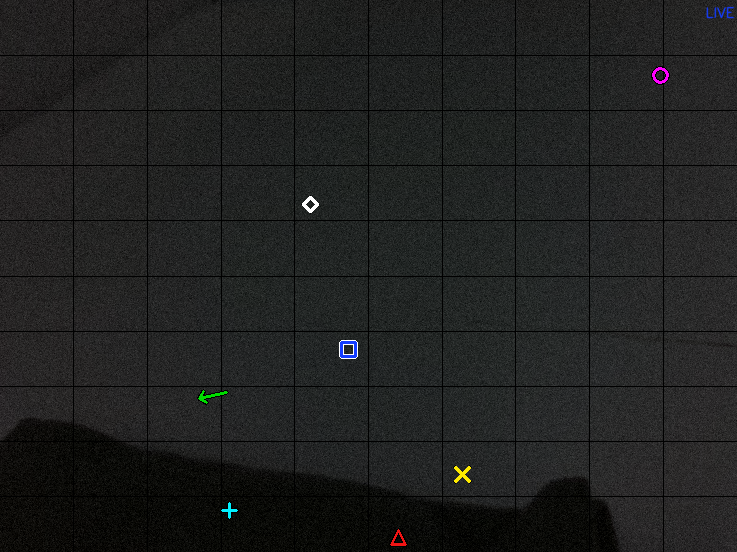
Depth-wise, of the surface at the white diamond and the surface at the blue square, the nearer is the surface at the blue square.
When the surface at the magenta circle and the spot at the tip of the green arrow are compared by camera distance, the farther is the surface at the magenta circle.
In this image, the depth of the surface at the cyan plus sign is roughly 11.0 inches.
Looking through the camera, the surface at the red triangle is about 9.8 inches away.
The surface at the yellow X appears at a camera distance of 10.7 inches.
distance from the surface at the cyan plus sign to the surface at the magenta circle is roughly 17.2 inches
